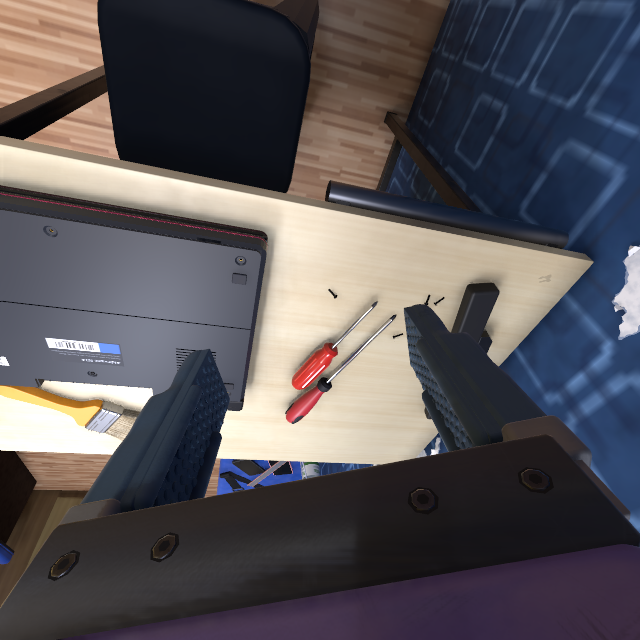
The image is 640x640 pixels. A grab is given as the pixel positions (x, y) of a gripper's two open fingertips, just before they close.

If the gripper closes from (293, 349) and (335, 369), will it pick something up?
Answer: Yes

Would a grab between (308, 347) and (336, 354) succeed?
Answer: Yes

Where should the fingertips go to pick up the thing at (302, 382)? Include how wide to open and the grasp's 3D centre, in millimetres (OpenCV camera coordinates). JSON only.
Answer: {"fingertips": [[317, 337], [344, 348]], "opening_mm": 40, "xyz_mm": [14, 29, 431]}

